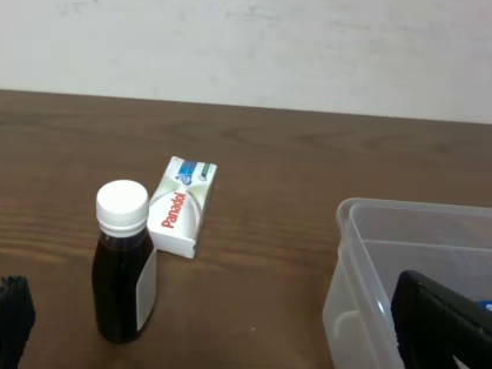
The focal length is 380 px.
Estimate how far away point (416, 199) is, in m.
0.436
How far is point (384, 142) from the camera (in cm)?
55.3
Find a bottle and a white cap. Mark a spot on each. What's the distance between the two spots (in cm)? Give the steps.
Bottle: at (123, 269), depth ~ 22.4 cm
White cap: at (121, 196), depth ~ 21.8 cm
Gap across the image ~ 4.3 cm
Depth gap = 22.4 - 21.8 = 0.6 cm
Straight-line distance = sqrt(gap across the image**2 + depth gap**2) = sqrt(4.3**2 + 0.6**2) = 4.3 cm
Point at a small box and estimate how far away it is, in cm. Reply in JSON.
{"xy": [183, 190], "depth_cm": 36.7}
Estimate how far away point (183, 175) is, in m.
0.388
